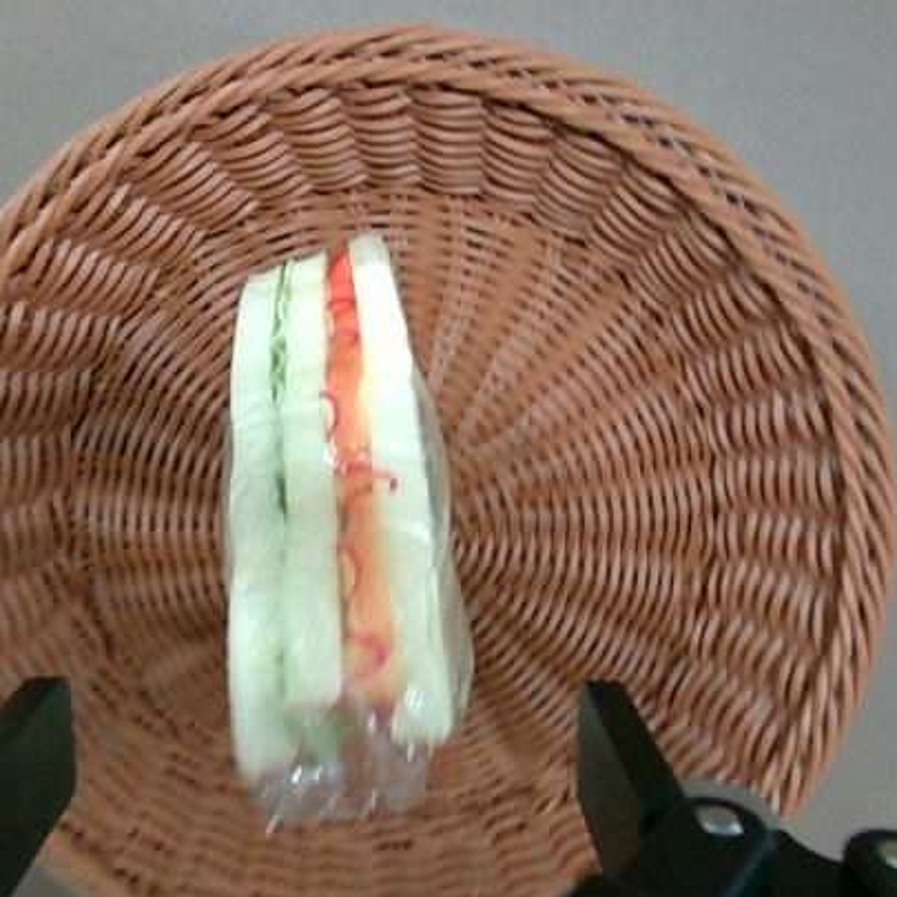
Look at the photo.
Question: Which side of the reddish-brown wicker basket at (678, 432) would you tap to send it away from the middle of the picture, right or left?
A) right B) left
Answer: B

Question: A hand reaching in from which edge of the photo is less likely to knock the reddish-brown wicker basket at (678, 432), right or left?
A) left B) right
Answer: A

